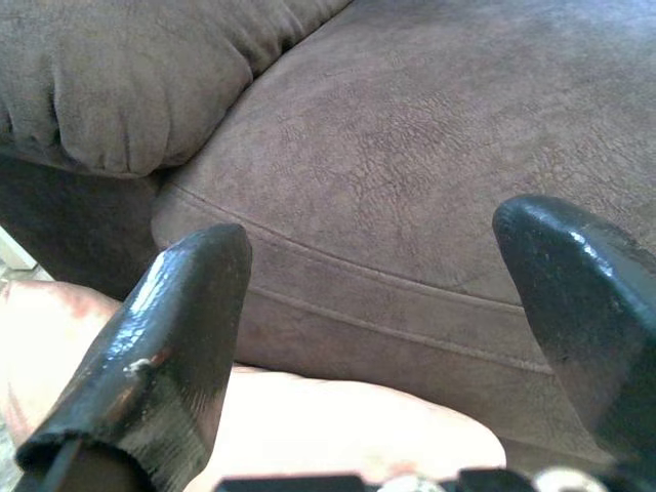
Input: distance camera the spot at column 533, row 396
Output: 24.2 centimeters.
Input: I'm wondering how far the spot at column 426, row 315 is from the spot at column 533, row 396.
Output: 8.2 centimeters.
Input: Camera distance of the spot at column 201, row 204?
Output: 26.8 centimeters.
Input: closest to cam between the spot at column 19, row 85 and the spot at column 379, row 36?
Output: The spot at column 19, row 85.
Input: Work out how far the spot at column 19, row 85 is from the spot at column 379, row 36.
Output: 24.5 centimeters.
